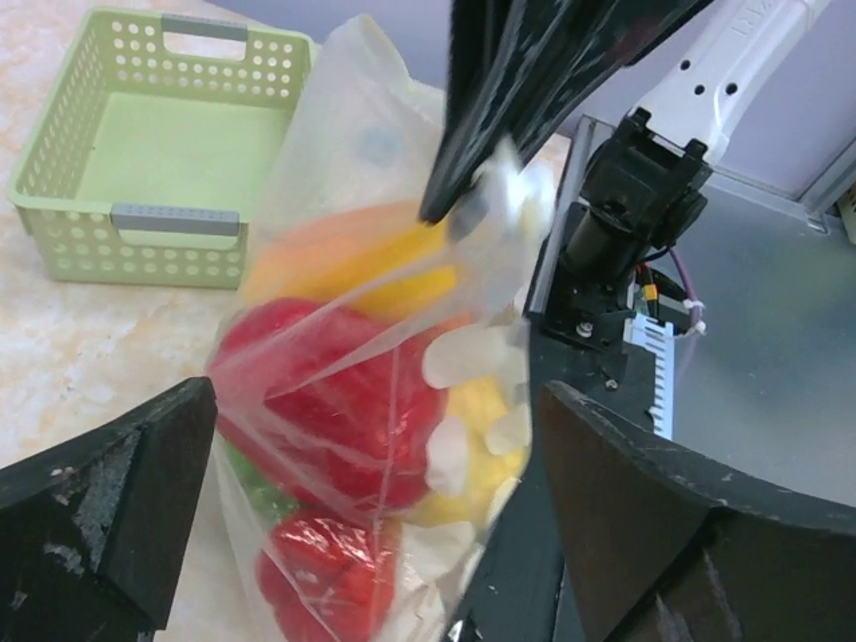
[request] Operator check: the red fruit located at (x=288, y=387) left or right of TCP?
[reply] left
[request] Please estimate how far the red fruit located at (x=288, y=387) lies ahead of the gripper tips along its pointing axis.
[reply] approx. 18mm
